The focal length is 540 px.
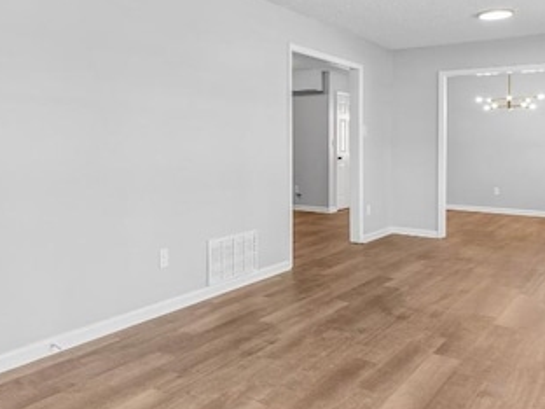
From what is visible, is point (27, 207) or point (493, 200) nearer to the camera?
point (27, 207)

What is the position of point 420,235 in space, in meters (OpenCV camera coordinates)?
(1.88, 0.37, 7.22)

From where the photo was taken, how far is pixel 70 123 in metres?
2.99

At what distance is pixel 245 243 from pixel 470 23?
11.1 ft

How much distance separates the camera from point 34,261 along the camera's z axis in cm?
287

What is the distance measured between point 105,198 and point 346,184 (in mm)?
6925

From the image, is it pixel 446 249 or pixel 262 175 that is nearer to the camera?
pixel 262 175

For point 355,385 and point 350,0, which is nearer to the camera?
point 355,385

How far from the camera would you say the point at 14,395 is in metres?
2.53

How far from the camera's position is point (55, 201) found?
9.66 ft

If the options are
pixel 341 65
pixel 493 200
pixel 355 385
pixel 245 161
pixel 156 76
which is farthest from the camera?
pixel 493 200

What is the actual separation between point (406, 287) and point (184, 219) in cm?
198

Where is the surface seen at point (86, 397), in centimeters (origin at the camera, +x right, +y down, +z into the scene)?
(-88, 90, 255)

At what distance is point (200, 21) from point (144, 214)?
1.52 meters

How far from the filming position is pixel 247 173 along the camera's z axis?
4.56 m

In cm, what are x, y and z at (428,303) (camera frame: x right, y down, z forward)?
(115, 72, 422)

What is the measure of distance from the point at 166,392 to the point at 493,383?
1608mm

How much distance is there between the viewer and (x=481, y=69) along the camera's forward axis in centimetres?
668

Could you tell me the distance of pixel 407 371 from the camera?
2.96 metres

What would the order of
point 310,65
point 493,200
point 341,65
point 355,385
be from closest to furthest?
1. point 355,385
2. point 341,65
3. point 310,65
4. point 493,200

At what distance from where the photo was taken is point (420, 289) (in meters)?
4.61

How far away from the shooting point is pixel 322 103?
30.8 feet

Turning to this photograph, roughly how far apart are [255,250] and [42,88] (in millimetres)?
2427
